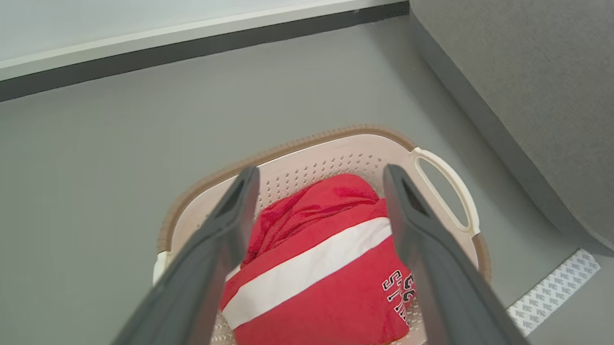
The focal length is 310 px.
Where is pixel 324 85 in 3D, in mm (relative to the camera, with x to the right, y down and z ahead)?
(32, -160, 564)

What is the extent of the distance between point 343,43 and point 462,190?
1.389 ft

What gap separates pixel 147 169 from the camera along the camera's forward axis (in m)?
0.457

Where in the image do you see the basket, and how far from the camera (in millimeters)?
[329,157], 379 millimeters

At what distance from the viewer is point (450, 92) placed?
0.541 metres

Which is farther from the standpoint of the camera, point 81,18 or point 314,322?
point 81,18

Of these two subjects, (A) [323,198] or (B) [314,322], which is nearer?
(B) [314,322]

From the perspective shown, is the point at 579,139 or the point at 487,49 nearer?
the point at 579,139

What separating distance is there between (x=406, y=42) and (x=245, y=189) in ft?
2.124

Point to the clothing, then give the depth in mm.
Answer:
(317,268), 334 mm

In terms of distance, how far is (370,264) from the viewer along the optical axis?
1.116ft

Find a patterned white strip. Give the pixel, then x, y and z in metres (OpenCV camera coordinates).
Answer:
(553, 289), at (0.346, 0.166, 0.435)

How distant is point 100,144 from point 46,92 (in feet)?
0.478

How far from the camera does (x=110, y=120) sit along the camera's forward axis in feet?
1.592

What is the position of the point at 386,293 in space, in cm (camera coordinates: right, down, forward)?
(8.2, 12.5, 33.3)

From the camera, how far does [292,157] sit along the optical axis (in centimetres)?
35.1

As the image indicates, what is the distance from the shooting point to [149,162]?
1.512 feet

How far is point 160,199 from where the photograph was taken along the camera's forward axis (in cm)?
43.9

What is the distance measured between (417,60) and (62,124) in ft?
2.077

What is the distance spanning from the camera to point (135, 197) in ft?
1.430
